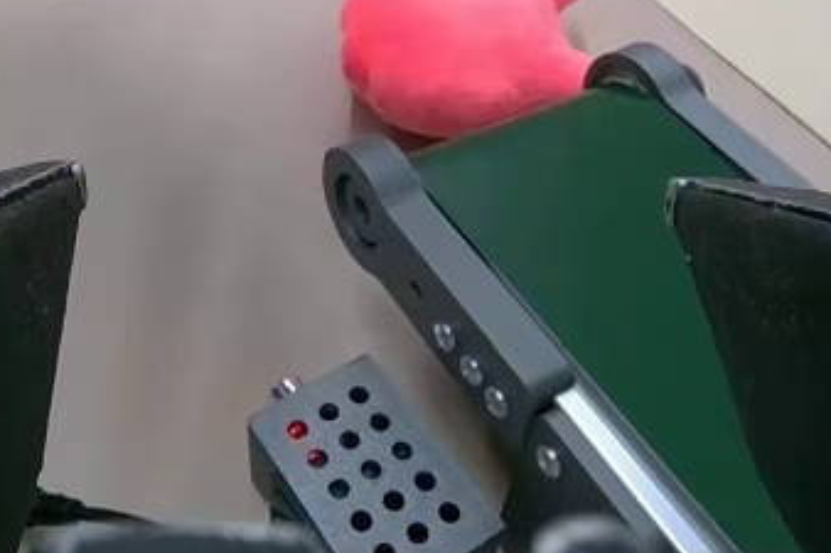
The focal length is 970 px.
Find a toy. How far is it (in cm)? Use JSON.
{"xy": [456, 43], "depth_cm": 34.6}
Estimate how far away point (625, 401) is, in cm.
22.2
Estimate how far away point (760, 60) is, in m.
0.417
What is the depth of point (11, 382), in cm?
7.8
